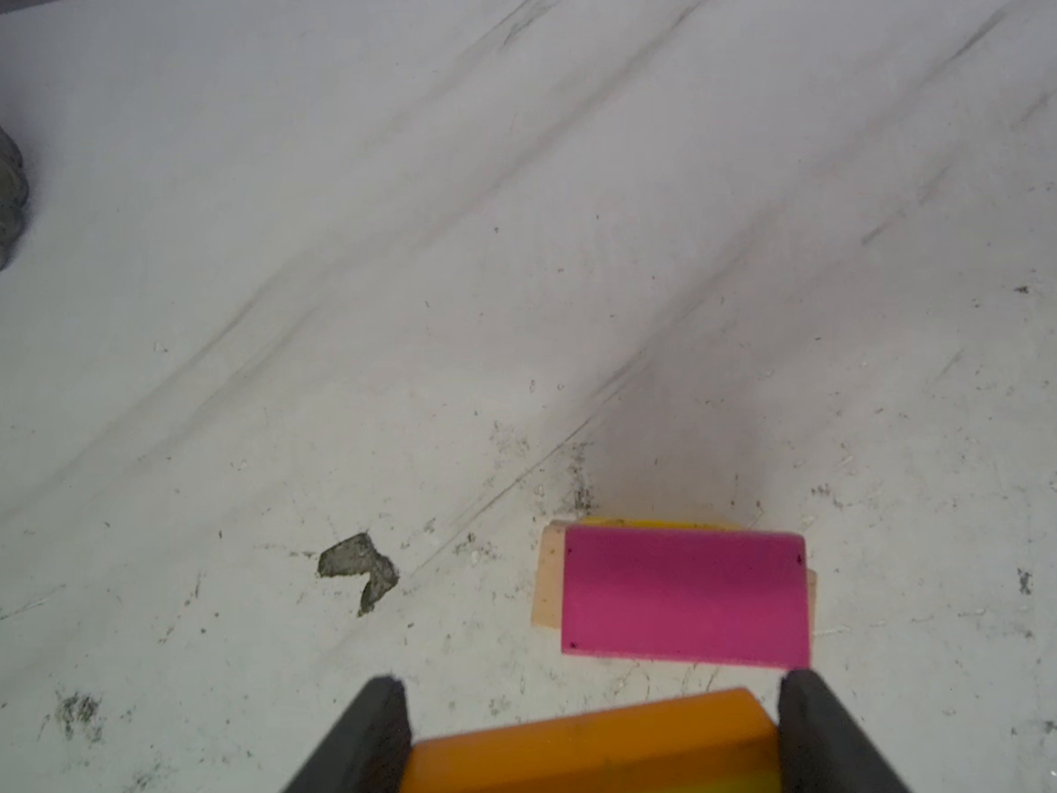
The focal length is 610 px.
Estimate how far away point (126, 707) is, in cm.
23.1
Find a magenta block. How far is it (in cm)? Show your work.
Location: (723, 630)
Opposite edges: (564, 589), (808, 602)
Size in the image = sqrt((808 - 564)**2 + (602 - 589)**2) = 244 px
True size ~ 5.9 cm
Distance = focal length * true size / size in the image = 610 * 5.9 / 244 = 14.8 cm
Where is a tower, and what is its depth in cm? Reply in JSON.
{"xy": [685, 594], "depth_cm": 14.9}
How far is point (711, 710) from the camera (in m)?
0.083
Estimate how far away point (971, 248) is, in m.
0.229
